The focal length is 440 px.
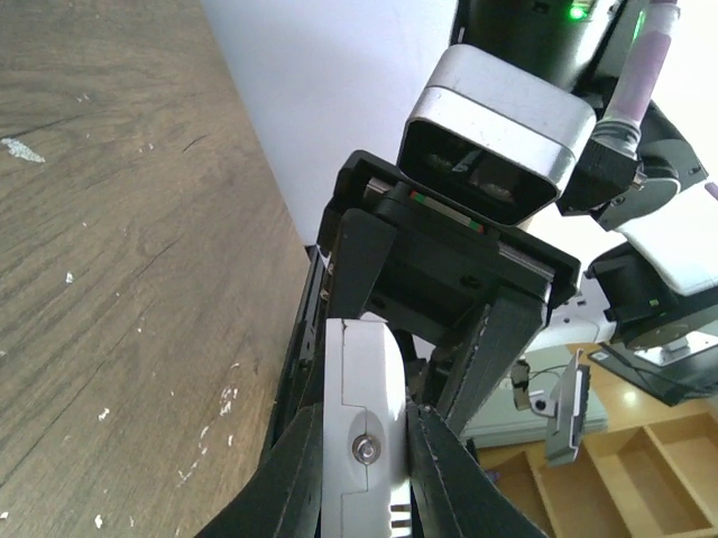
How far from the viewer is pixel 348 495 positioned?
0.247ft

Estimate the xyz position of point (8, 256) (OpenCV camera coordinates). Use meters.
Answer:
(-0.172, -0.008, 0.210)

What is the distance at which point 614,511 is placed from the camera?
3.010 meters

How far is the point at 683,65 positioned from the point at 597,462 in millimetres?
3489

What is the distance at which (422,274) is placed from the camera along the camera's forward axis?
172mm

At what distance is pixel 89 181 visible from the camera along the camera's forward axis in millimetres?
277

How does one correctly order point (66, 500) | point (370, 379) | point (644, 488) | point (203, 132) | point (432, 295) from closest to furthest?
1. point (370, 379)
2. point (432, 295)
3. point (66, 500)
4. point (203, 132)
5. point (644, 488)

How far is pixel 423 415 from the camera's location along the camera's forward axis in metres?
0.084

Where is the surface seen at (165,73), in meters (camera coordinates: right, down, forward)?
(-0.188, -0.190, 0.413)

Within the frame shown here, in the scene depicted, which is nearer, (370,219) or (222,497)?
(370,219)

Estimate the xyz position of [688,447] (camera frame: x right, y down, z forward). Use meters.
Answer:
(2.428, 1.308, 3.248)

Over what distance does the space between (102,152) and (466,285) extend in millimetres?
268

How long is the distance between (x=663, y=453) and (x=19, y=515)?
3.963 m

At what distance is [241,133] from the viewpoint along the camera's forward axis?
1.870ft

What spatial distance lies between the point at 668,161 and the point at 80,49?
37.9 centimetres

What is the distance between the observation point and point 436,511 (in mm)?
61

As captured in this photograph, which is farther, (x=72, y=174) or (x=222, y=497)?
(x=222, y=497)

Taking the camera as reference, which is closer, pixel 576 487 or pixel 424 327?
pixel 424 327

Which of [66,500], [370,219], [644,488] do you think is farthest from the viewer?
[644,488]

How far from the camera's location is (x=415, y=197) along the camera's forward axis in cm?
16.7

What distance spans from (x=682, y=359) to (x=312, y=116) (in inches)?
25.89

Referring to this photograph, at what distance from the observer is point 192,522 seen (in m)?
0.282

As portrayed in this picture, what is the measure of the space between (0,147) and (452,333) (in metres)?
0.243
